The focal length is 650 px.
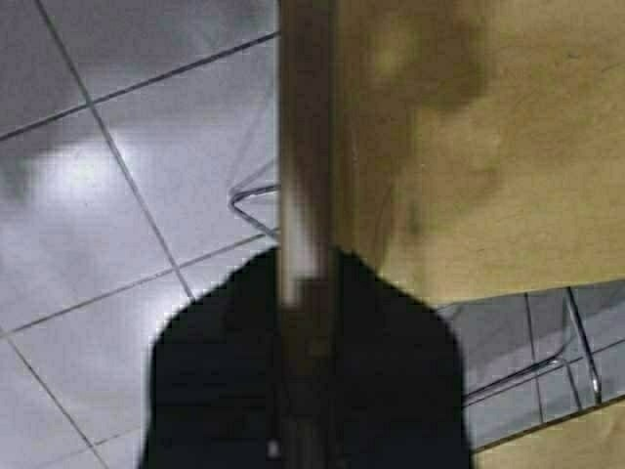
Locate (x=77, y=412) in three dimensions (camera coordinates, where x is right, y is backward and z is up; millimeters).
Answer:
(-395, -1095, -268)

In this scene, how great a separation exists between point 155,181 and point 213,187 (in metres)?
0.08

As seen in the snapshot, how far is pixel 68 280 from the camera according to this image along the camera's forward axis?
95.8 centimetres

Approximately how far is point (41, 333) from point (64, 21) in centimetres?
47.5

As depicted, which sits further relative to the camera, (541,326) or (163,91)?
(541,326)

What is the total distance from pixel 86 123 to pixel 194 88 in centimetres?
14.7

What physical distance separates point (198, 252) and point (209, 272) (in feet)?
0.13

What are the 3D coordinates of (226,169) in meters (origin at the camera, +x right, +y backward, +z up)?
(-0.122, -0.916, 0.119)

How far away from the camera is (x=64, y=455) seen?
1160 mm

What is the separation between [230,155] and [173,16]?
0.20 meters

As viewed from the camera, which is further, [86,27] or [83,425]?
[83,425]

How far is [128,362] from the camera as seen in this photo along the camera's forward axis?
1.06m

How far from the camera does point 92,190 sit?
0.89 metres

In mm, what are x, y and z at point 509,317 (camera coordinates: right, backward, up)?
(345, -1137, -111)

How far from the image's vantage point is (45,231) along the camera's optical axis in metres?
0.91

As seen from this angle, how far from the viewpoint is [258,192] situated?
0.94 m

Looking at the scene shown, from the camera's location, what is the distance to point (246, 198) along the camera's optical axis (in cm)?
94.8

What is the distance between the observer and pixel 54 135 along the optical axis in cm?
84.0

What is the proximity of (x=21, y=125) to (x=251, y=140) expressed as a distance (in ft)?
0.96

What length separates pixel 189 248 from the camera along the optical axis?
0.97m
